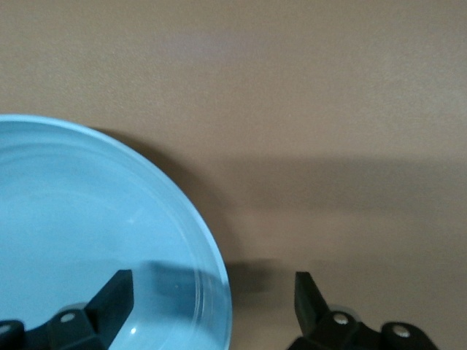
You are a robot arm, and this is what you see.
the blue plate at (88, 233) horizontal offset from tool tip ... 71 mm left
